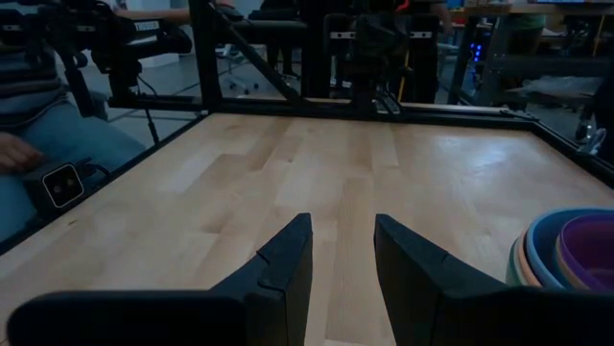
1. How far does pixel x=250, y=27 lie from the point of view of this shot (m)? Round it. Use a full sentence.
Pixel x=250, y=27 lies at roughly 0.86 m from the camera.
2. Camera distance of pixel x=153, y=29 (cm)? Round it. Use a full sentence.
The z-distance from the camera to pixel x=153, y=29 is 79 cm.
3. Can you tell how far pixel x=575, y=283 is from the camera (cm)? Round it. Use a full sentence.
In this image, the depth of pixel x=575, y=283 is roughly 18 cm.
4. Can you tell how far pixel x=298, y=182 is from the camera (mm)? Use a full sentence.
The distance from the camera to pixel x=298, y=182 is 466 mm.
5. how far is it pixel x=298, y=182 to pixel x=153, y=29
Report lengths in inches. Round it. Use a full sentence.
Going straight from pixel x=298, y=182 to pixel x=153, y=29 covers 25 in.
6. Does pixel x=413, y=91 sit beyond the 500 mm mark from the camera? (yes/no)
yes
